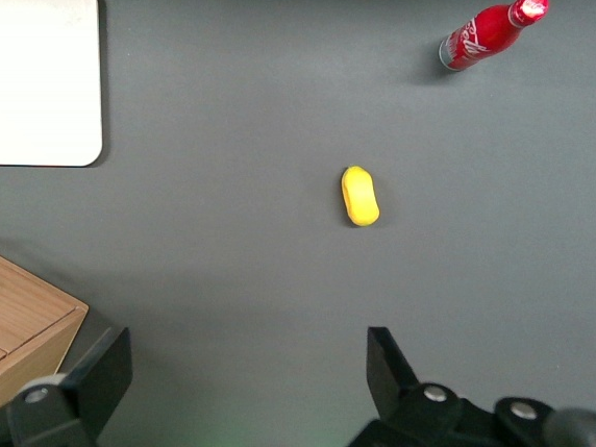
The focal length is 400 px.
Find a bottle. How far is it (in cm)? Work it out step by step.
Location: (490, 32)
Edge pixels: (482, 12), (506, 47)
Size in pixels = √((506 - 482)² + (47 - 12)²) = 42 px
True size ≈ 4.8 cm
Depth = focal length · true size / size in pixels = 400 · 4.8 / 42 = 45.7 cm
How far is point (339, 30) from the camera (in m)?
0.562
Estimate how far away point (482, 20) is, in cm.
44.3
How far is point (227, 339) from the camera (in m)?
0.625
